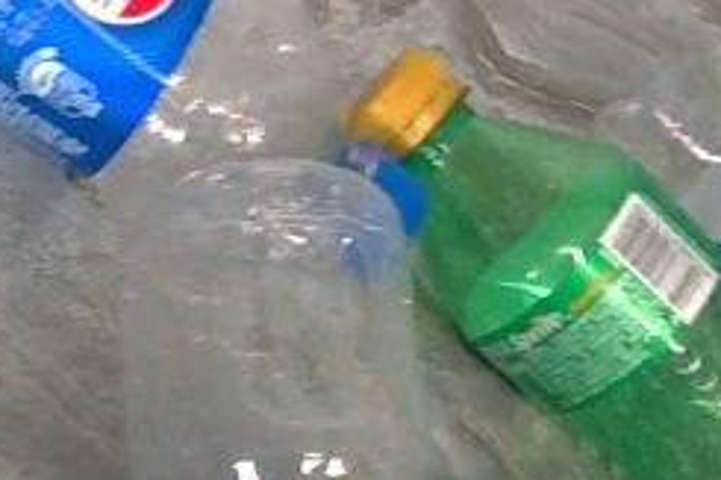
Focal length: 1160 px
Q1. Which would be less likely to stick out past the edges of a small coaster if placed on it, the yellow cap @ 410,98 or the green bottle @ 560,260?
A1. the yellow cap

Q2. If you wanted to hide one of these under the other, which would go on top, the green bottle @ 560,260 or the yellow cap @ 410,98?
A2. the green bottle

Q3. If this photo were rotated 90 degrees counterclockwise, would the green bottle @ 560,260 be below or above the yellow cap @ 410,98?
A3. above

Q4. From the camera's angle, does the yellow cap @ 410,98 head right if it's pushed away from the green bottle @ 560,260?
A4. no

